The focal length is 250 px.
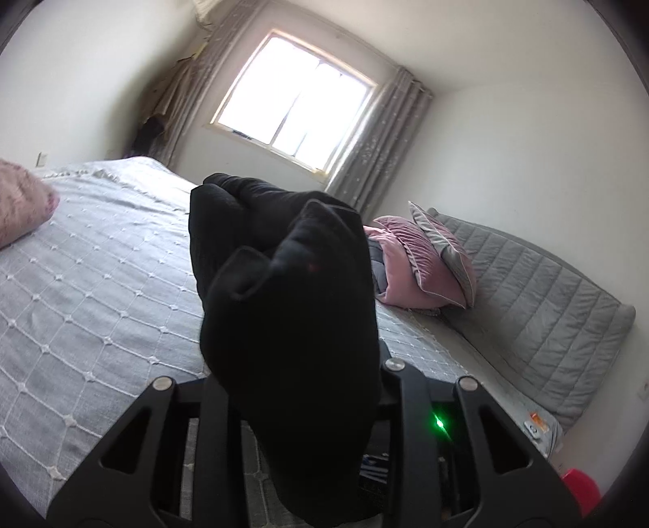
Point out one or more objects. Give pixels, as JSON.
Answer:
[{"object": "window", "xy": [292, 118]}, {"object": "bed", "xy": [93, 293]}]

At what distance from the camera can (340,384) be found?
0.201ft

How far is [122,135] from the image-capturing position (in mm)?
1427

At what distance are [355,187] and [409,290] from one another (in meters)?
1.675

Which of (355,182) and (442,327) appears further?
(355,182)

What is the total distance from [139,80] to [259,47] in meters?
1.283

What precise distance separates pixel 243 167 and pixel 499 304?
2362 mm

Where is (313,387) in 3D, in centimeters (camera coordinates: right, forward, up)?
(0.0, 5.9, -3.4)

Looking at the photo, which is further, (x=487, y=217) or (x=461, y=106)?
(x=461, y=106)

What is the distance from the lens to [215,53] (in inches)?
63.68

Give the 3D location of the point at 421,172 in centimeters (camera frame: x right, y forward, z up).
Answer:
(106.3, 223.0, 85.0)

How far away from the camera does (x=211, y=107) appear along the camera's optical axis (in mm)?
1958

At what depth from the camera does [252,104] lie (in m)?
2.157

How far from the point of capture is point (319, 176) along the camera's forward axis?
252.3cm

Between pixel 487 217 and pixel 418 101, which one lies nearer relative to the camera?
pixel 487 217

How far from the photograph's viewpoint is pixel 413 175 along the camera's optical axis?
2.316 m

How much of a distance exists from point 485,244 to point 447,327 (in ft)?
1.921

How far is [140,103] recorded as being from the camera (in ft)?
4.662
